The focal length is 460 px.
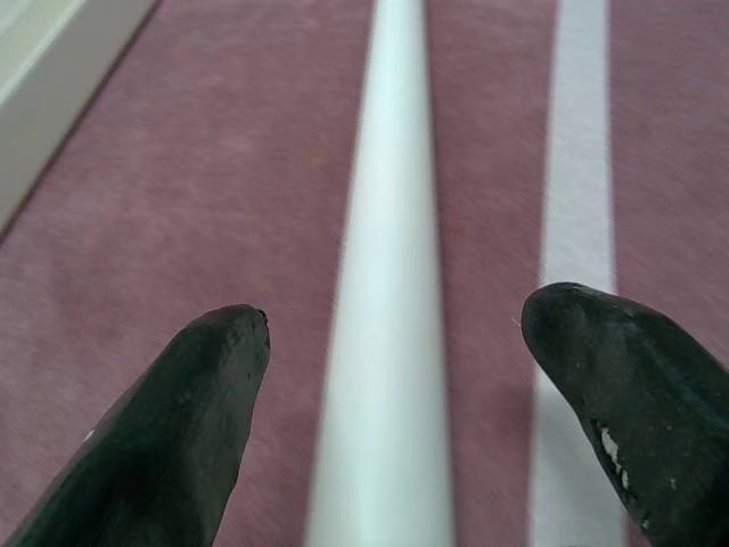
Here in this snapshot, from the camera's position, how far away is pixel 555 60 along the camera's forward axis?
203 mm

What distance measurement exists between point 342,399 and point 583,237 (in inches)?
3.77

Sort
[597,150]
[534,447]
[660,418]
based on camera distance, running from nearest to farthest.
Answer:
1. [660,418]
2. [534,447]
3. [597,150]

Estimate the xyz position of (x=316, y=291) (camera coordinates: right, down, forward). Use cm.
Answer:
(-1.8, 0.8, 16.6)

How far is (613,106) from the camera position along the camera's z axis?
0.599 feet

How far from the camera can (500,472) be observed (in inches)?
4.83

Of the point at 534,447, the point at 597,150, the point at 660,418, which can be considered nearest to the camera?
the point at 660,418

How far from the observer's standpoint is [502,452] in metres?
0.125

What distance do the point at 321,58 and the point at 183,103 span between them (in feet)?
0.254

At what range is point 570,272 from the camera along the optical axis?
0.148 metres

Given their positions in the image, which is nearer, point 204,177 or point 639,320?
point 639,320

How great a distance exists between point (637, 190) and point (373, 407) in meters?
0.118

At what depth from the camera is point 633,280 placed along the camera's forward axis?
14.2 centimetres

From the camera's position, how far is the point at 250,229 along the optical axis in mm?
188

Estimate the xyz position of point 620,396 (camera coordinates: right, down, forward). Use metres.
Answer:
(0.040, 0.020, 0.071)

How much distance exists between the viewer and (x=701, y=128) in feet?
0.552

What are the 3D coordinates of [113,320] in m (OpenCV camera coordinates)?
(-0.097, 0.020, 0.177)

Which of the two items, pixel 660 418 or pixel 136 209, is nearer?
pixel 660 418

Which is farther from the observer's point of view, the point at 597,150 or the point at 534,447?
the point at 597,150

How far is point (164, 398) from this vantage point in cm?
6.3

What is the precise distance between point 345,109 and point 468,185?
7.5 centimetres

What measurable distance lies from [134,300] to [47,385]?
42 mm

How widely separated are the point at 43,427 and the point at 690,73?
10.91 inches
